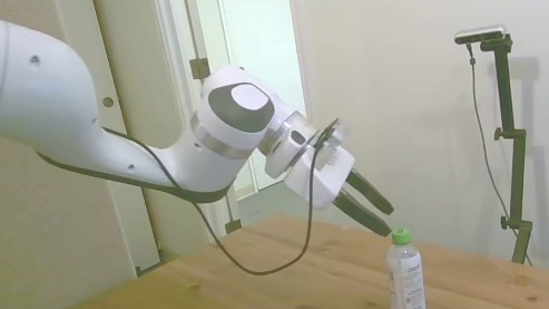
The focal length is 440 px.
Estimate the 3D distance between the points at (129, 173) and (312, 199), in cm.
23.6
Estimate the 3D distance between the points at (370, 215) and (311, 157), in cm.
12.2
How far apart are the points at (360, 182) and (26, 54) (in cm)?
48.1
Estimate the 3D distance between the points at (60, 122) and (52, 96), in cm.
2.9
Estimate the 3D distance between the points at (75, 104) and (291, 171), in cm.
27.1
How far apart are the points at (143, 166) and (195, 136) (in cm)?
7.5
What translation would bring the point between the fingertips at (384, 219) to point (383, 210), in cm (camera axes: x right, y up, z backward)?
0.2, 1.0, -3.9
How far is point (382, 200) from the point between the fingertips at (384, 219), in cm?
4.4
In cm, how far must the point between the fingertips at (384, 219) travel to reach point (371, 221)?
5.6
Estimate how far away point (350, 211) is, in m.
0.647
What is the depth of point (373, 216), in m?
0.650
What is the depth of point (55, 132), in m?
0.440
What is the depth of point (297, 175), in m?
0.606
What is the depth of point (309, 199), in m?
0.607
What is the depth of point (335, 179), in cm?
64.3
